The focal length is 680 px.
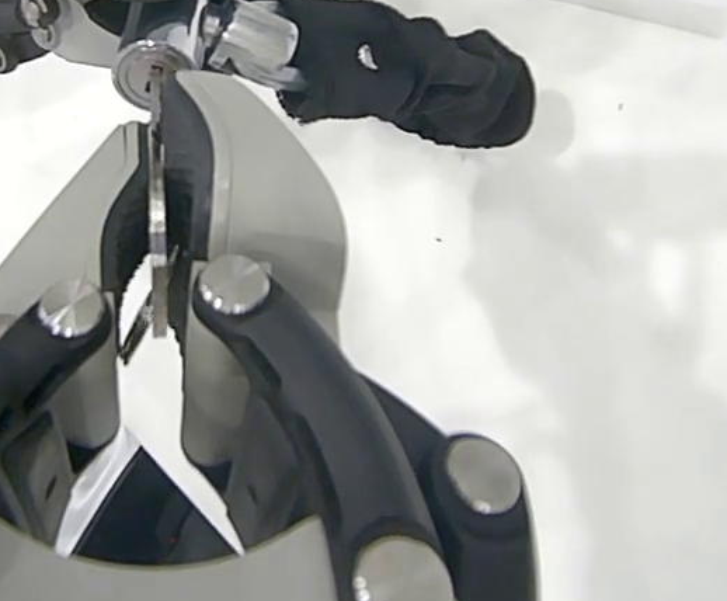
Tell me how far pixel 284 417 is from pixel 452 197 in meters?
0.324

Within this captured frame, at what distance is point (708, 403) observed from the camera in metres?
0.366

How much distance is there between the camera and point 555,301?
15.05 inches

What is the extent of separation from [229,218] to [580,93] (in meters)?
0.315

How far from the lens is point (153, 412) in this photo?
1.540ft

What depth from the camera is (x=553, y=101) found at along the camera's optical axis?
37.1 cm

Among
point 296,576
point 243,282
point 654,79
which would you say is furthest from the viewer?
point 654,79

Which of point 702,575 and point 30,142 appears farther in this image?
point 30,142

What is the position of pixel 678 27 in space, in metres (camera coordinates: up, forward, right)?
(0.129, 0.341, 0.152)

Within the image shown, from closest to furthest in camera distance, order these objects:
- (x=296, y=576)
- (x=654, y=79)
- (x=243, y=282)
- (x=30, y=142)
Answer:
(x=296, y=576), (x=243, y=282), (x=654, y=79), (x=30, y=142)

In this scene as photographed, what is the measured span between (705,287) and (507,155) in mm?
107

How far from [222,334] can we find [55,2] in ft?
0.368

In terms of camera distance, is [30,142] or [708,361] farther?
[30,142]

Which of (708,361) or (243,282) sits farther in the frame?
(708,361)

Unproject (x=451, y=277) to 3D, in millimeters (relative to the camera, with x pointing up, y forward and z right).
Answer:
(13, 398, 45)

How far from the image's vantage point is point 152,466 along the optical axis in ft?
2.669

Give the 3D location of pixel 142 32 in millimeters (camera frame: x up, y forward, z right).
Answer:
(61, 143, -51)

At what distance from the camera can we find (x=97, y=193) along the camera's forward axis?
0.098 metres

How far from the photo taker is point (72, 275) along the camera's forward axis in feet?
0.286

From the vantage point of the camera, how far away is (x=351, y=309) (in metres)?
0.417

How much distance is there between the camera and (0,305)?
8.3cm

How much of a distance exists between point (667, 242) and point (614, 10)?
115mm

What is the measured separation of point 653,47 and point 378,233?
17.2 cm
